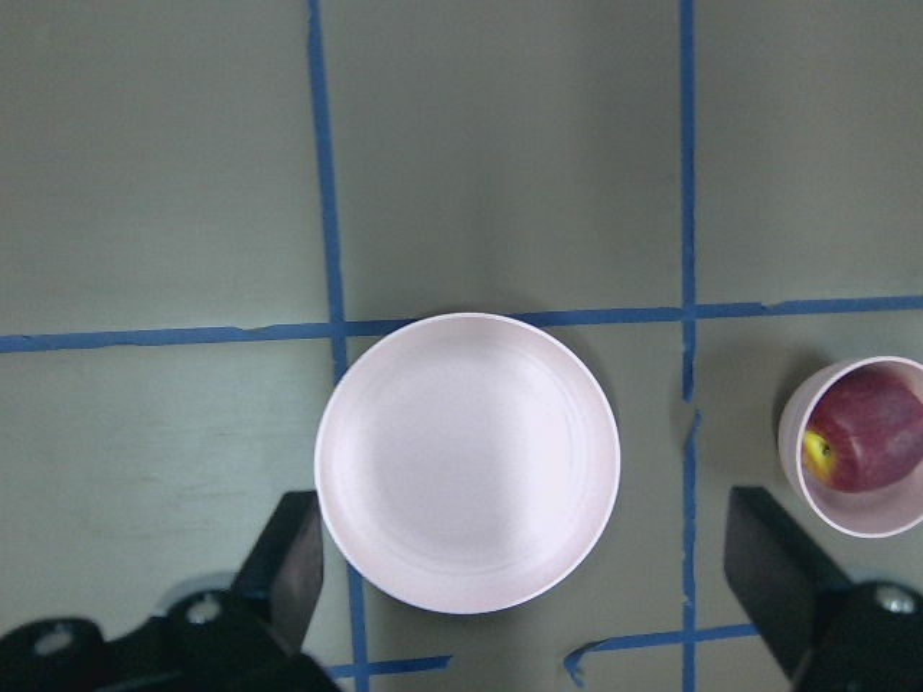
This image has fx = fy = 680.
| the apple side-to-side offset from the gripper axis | 0.235 m to the right. |
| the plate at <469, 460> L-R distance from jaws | 0.020 m to the left. |
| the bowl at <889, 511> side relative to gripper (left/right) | Right. |
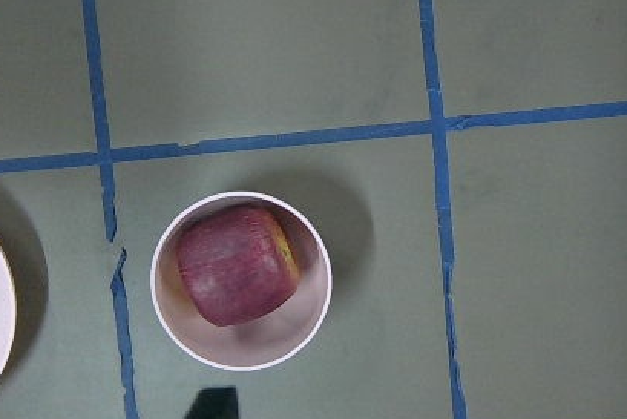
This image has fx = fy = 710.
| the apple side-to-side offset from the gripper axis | 0.122 m to the left. |
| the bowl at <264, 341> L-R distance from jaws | 0.108 m to the left. |
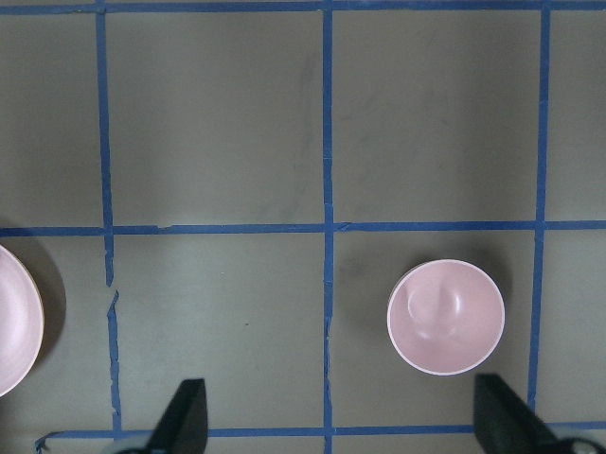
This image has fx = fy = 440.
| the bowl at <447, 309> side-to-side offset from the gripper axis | 0.144 m to the right. |
